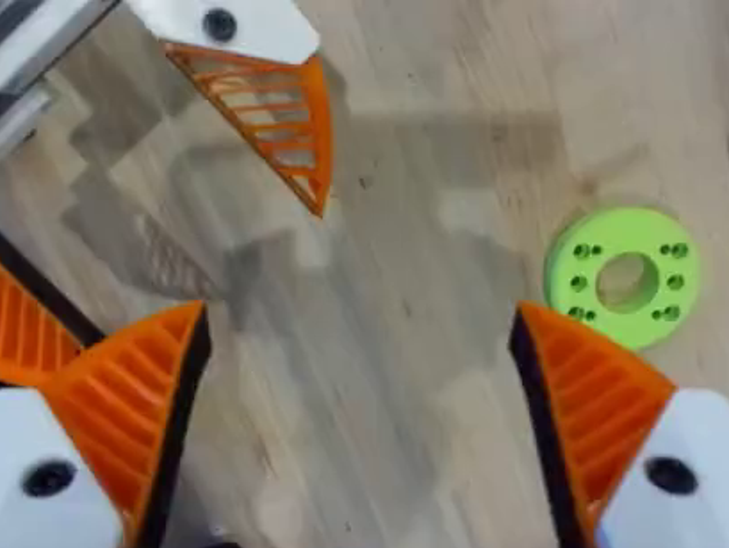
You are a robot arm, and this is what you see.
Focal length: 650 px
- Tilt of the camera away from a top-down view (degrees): 12°
